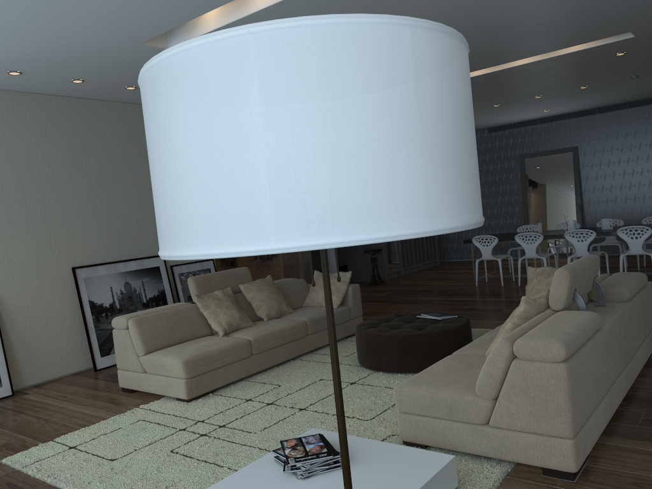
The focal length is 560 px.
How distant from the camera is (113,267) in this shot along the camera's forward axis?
21.2ft

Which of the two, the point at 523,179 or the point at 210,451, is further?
the point at 523,179

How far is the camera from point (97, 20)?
411 cm

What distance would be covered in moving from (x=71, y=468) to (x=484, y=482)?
97.3 inches

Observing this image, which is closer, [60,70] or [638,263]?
[60,70]

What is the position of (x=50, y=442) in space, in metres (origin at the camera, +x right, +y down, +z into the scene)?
(-1.95, 1.40, 3.99)

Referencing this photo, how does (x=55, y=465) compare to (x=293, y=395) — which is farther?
(x=293, y=395)

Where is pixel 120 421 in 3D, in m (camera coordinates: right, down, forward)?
(-1.56, 1.34, 4.27)

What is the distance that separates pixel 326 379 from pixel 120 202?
135 inches

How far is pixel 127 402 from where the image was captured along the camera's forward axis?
4.83 m

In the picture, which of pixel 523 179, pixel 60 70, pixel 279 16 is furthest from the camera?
pixel 523 179

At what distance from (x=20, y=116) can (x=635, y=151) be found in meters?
10.6

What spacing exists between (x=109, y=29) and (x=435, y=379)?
11.5 feet

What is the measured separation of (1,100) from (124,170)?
1.46m

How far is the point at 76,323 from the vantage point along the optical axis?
6.12m

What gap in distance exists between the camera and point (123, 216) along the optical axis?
6.63 metres

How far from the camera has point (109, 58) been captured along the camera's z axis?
5033mm

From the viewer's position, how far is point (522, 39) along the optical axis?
5.82 m

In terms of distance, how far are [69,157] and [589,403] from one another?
5.55 meters

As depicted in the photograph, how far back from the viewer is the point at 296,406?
4.21 m

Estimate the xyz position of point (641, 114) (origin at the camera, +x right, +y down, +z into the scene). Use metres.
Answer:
(6.10, -2.52, 10.92)

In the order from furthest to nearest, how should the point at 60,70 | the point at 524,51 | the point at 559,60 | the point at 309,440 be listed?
the point at 559,60 > the point at 524,51 > the point at 60,70 > the point at 309,440

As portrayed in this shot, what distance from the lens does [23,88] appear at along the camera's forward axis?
567 cm
